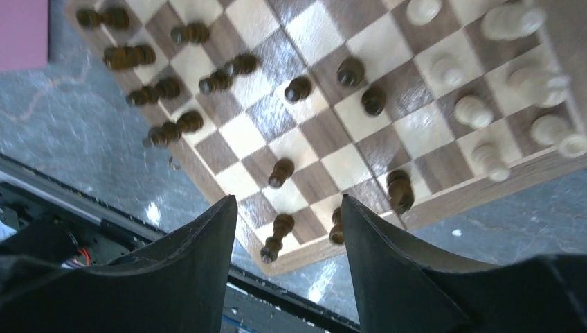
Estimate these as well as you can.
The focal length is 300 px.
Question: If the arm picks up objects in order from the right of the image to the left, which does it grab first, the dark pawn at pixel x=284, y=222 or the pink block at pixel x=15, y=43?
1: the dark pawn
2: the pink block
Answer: 1

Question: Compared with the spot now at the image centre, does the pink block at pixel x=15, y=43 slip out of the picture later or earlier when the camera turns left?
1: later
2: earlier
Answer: 1

